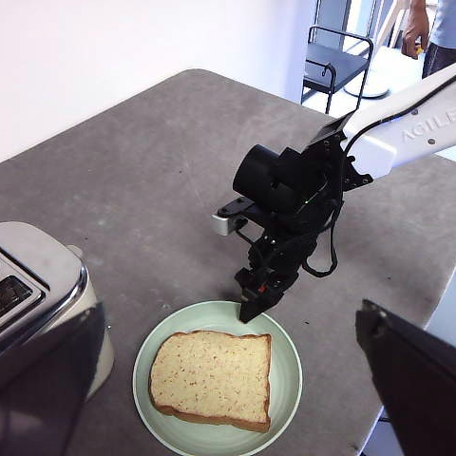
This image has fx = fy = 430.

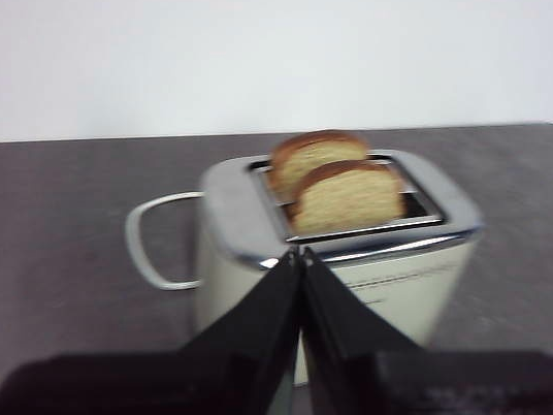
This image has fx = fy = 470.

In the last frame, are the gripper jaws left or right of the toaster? left
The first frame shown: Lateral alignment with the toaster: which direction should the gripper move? left
